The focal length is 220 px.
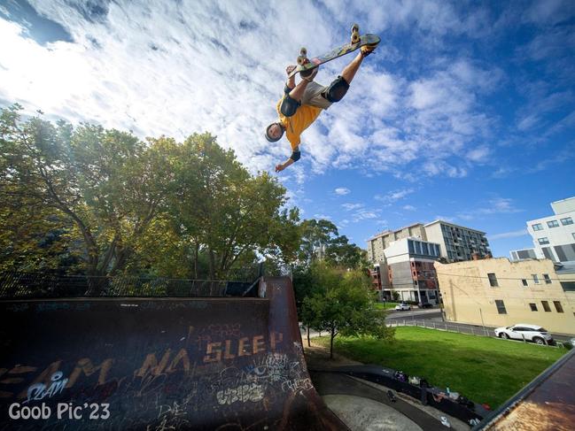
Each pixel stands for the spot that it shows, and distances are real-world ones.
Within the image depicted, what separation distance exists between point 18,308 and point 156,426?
6042 millimetres

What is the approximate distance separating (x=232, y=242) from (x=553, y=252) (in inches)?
2846

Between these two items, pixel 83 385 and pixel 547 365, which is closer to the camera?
pixel 83 385

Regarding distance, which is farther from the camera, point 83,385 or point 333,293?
point 333,293

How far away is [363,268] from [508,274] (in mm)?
23999

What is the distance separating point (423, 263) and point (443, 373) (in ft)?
170

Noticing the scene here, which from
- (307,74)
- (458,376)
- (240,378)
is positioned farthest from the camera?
(458,376)

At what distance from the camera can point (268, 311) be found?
10006 mm

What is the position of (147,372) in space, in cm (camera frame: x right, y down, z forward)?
(-450, 504, 704)

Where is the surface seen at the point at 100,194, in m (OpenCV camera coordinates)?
(-11.60, -1.32, 13.59)

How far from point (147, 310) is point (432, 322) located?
3724 centimetres

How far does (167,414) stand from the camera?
6426 mm

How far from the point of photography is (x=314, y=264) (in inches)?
885

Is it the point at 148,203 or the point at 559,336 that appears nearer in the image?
the point at 148,203

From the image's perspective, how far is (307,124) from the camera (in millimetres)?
5493

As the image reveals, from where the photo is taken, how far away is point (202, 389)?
23.2 feet

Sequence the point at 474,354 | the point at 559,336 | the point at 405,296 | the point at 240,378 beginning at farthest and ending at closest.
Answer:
1. the point at 405,296
2. the point at 559,336
3. the point at 474,354
4. the point at 240,378

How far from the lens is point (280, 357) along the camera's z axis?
8593 mm

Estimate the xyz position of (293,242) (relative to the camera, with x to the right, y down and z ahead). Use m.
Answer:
(0.56, 2.39, 19.74)

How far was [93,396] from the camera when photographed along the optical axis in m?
6.29

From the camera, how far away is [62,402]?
19.8 feet

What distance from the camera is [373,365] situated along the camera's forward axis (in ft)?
49.2

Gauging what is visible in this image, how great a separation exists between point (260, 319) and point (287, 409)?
3259 mm
